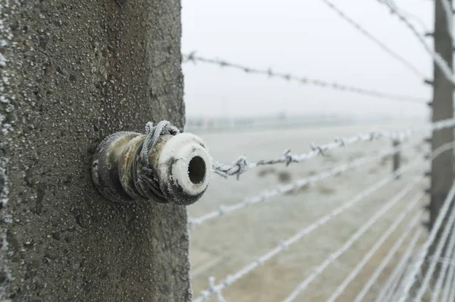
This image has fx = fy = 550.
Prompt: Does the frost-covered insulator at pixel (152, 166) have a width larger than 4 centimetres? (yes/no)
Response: Yes

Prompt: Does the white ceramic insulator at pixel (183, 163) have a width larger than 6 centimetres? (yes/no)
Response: No

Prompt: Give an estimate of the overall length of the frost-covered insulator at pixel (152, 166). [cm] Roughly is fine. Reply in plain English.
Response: 9 centimetres.

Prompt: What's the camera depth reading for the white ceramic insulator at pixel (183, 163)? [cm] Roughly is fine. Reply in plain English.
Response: I'd say 41 centimetres.

